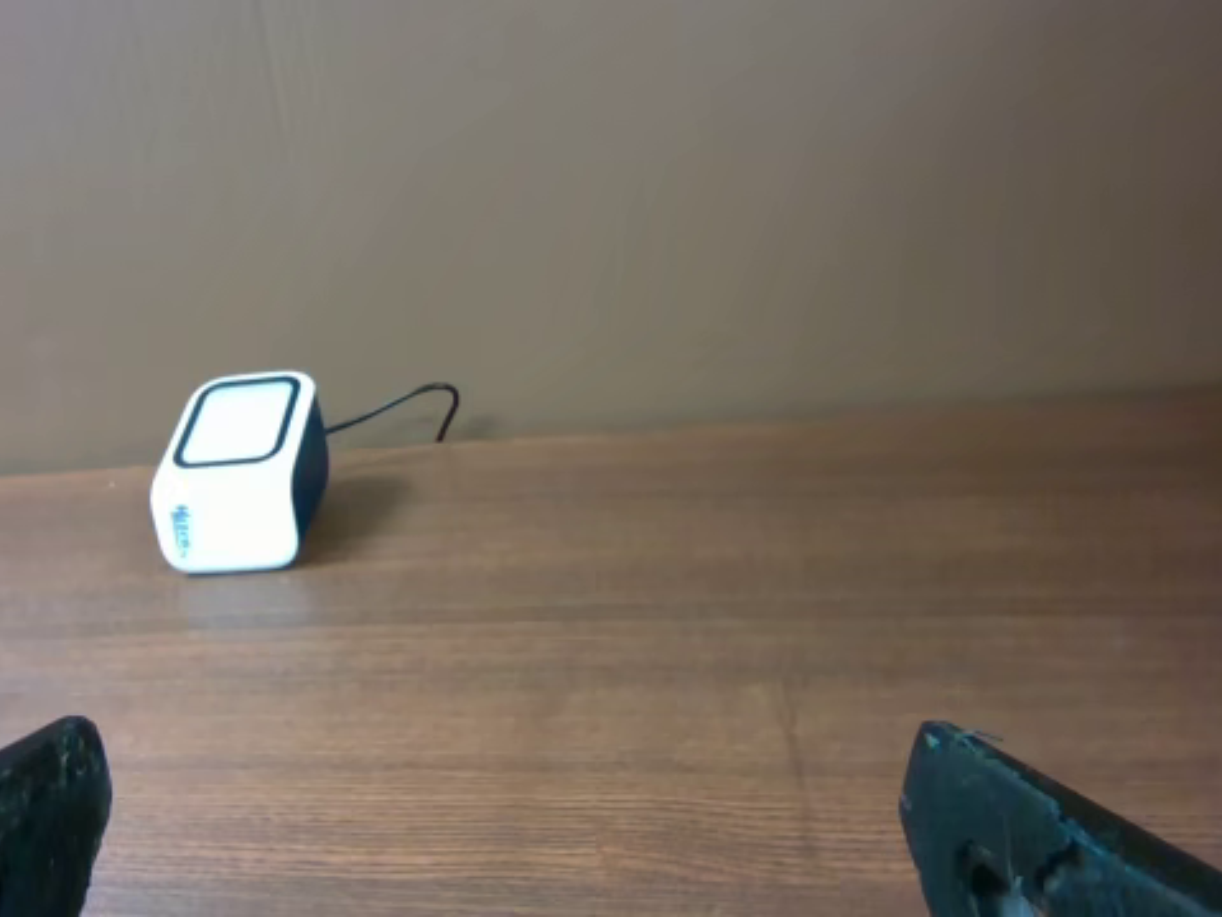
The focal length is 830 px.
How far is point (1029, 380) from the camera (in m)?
0.601
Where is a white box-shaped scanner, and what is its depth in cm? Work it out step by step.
Pixel: (240, 482)
Edge pixels: (156, 472), (327, 472)
Size in the image = 327 - 156 = 171 px
Real size: about 10.3 cm
Distance from the camera = focal length * real size / size in the image = 830 * 10.3 / 171 = 50.0 cm
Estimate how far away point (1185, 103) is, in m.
0.517
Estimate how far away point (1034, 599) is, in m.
0.393
